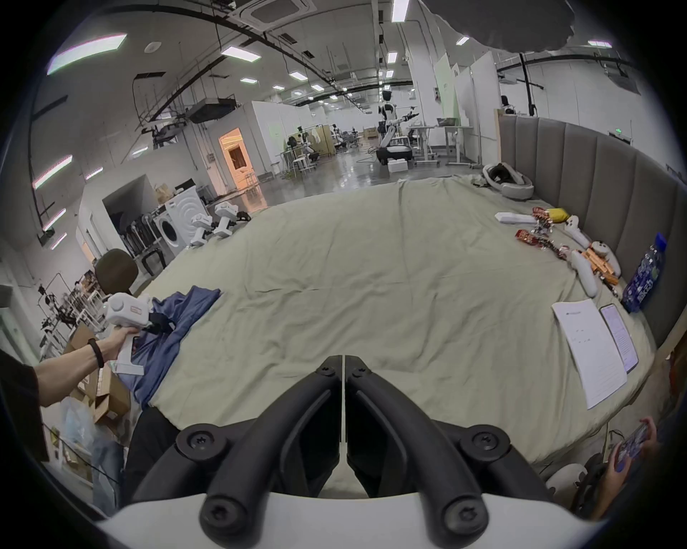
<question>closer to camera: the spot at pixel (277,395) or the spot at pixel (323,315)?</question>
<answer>the spot at pixel (277,395)</answer>
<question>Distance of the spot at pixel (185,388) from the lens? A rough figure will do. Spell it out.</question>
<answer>thirty centimetres</answer>
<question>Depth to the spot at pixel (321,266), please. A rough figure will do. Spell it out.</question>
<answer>fifty-two centimetres</answer>
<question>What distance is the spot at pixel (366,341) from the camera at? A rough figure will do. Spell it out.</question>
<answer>thirty-three centimetres</answer>
